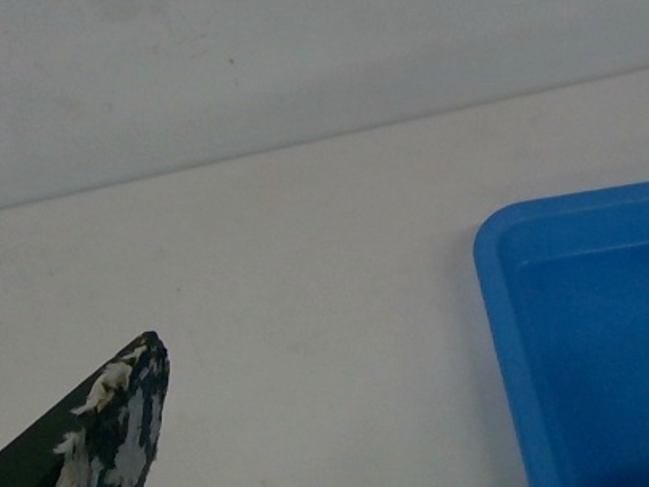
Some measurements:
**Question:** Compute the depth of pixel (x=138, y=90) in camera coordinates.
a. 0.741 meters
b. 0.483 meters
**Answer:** b.

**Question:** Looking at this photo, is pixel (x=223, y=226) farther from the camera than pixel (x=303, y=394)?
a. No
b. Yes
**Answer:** b.

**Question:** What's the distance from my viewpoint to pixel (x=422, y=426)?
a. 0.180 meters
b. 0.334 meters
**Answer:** b.

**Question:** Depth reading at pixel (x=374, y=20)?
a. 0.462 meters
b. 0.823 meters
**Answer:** a.

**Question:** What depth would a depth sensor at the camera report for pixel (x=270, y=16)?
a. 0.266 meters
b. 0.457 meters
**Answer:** b.

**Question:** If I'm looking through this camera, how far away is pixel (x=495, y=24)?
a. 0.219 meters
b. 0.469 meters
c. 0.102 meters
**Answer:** b.

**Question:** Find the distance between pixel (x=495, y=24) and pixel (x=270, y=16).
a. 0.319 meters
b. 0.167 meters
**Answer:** b.

